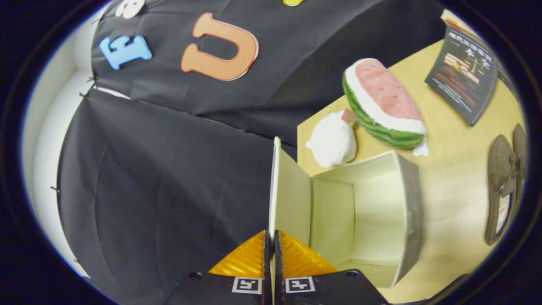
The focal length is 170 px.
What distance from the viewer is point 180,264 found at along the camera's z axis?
2.449 ft

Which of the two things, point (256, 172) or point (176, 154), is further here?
point (256, 172)

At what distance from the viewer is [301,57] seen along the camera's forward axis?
0.523 meters

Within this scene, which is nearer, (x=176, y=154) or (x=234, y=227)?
(x=176, y=154)

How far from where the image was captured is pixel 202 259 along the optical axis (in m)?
0.843

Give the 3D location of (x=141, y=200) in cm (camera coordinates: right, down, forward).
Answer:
(-74.4, 30.6, 71.9)

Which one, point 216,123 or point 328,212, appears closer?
point 328,212

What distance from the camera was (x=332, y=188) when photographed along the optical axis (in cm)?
35.6

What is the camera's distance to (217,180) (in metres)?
0.940

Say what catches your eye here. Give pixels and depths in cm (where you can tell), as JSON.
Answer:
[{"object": "dark booklet", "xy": [464, 76]}, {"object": "pale wooden table", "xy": [451, 184]}, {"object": "cream rectangular storage box", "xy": [398, 200], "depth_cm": 28.9}]

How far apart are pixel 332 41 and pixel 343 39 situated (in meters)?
0.044

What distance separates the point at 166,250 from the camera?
0.729 m

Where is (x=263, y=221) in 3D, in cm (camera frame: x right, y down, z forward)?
(-5.3, 52.1, 103.6)

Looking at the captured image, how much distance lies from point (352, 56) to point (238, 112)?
620 millimetres

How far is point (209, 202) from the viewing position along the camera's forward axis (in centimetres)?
92.1

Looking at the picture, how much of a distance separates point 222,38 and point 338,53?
1.403 ft

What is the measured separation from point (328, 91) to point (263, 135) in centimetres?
50.6

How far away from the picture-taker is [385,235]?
0.918 feet
